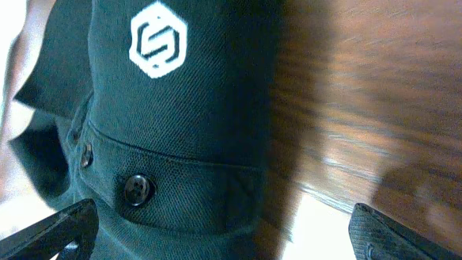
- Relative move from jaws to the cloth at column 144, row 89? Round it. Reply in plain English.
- 3 centimetres to the left, 4 centimetres up and 3 centimetres forward in the hand's frame.
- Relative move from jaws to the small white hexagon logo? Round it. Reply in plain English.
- 3 centimetres to the left, 6 centimetres up and 3 centimetres forward in the hand's frame.
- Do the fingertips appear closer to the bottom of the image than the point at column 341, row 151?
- Yes.
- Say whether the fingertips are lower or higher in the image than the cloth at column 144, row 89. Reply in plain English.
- The fingertips are lower in the image.
